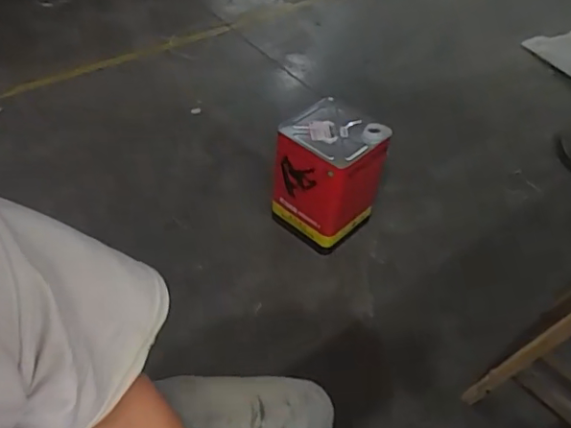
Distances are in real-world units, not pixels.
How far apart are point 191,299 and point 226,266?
0.14 m

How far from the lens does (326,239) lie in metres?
1.59

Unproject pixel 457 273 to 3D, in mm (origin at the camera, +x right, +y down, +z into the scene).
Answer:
(466, 163, 1520)

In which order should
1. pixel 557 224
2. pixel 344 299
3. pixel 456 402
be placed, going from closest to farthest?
1. pixel 456 402
2. pixel 344 299
3. pixel 557 224

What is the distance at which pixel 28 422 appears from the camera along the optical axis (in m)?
0.31

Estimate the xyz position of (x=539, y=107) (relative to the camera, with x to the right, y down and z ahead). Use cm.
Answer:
(99.9, -41.7, 221.1)

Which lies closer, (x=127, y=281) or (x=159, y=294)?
(x=127, y=281)

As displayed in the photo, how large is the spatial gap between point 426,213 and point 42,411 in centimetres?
156.2

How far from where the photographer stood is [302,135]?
1480 millimetres

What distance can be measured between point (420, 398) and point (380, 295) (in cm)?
28.8

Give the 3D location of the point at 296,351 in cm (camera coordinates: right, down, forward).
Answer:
(2.7, 35.7, 144.1)

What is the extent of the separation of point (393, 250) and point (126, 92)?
112.7 cm

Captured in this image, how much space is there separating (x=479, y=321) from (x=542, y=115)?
98.6 cm

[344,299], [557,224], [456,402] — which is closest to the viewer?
[456,402]

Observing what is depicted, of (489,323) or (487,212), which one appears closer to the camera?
(489,323)

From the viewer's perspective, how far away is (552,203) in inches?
73.56

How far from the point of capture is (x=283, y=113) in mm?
2061

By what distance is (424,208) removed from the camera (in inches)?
69.63

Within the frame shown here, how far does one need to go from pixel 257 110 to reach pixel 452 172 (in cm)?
74.4

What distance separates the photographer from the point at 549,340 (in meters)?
1.11

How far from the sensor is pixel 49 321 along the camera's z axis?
10.31 inches

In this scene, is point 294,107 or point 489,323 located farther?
point 294,107

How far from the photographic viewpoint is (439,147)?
82.12 inches
